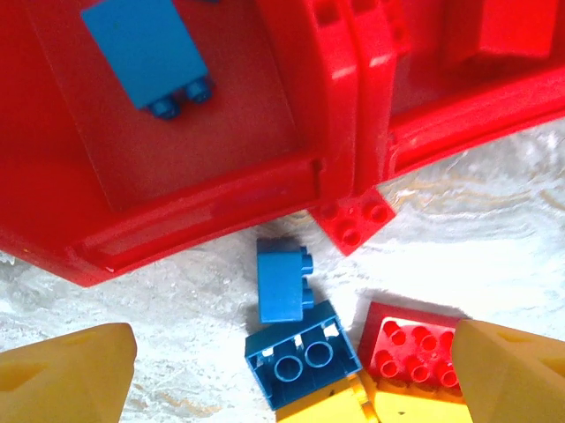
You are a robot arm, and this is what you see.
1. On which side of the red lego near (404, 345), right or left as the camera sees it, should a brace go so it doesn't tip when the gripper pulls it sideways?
Left.
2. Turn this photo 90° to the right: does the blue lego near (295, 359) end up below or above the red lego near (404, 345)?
Above.
